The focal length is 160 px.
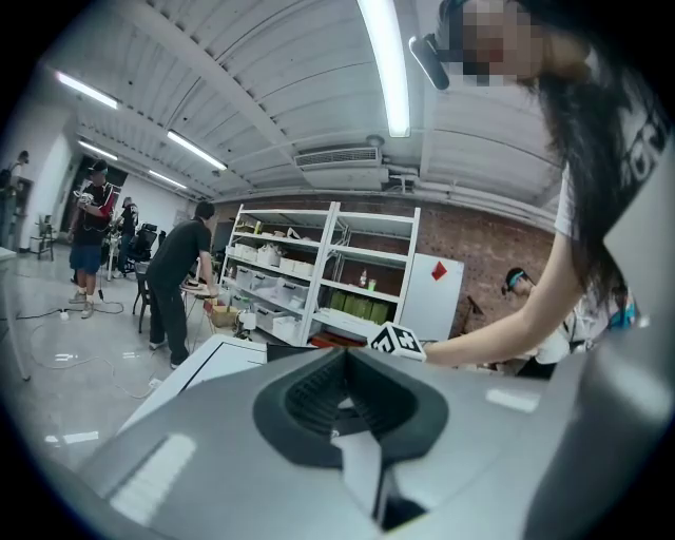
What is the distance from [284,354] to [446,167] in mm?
2739

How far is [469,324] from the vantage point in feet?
5.785

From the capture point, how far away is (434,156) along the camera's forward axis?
169.7cm

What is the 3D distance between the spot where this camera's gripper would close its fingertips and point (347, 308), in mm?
1918

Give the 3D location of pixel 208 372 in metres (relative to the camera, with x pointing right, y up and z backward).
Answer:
(-0.331, -0.261, -0.287)

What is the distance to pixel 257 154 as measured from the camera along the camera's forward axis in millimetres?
2378

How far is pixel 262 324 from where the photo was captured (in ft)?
6.530

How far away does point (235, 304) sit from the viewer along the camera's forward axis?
7.427 ft

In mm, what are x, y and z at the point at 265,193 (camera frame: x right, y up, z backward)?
(-1767, 1768, -3334)

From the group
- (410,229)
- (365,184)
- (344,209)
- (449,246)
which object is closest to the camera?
(410,229)

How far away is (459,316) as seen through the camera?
1828 mm

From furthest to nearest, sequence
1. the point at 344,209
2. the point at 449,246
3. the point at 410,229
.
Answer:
the point at 344,209, the point at 449,246, the point at 410,229

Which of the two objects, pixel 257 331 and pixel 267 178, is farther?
pixel 267 178

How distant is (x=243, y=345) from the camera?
0.479m

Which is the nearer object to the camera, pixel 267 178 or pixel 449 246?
pixel 449 246

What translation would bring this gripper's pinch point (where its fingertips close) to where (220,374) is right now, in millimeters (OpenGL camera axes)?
(-311, -216, -193)

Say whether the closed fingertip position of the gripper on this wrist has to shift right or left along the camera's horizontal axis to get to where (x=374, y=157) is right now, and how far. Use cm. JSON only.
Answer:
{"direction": "right", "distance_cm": 42.4}

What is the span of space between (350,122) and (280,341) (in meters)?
3.123

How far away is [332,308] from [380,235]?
4.152ft

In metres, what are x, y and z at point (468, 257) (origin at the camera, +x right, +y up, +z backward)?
(1.803, 0.153, -1.890)

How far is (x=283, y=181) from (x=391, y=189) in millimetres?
2460

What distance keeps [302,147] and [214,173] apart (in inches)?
75.84

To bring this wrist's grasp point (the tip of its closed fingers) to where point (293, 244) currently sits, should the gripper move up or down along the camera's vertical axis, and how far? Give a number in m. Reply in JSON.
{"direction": "up", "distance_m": 0.405}

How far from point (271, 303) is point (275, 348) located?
2.056 m

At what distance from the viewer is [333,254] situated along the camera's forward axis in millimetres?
2359

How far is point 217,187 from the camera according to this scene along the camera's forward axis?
3868 millimetres

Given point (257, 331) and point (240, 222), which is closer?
point (257, 331)
